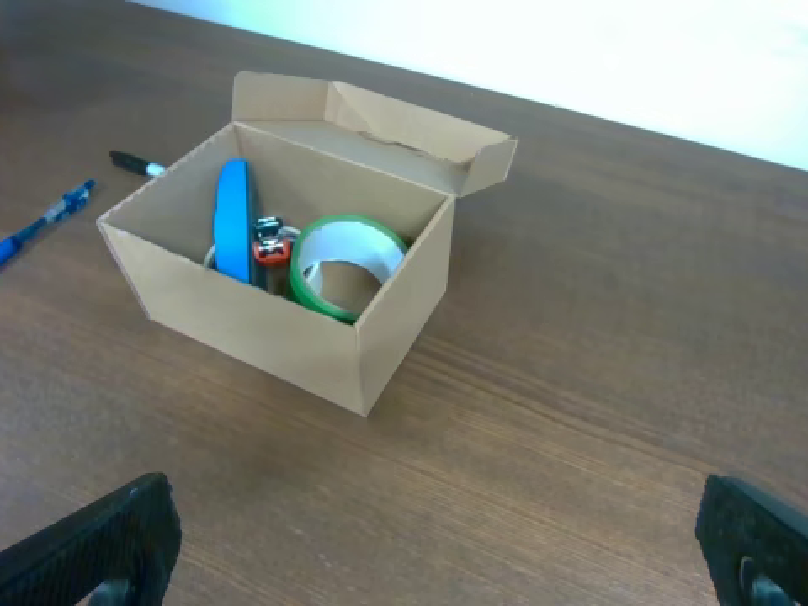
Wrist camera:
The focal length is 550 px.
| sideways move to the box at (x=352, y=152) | 7.5cm left |
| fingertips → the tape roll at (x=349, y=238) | 33.7cm |
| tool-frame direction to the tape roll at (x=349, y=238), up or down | down |
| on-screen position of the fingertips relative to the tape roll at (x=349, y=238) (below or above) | below |
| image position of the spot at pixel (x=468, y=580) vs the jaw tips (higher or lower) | lower |
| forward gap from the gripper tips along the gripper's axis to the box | 37.5cm |
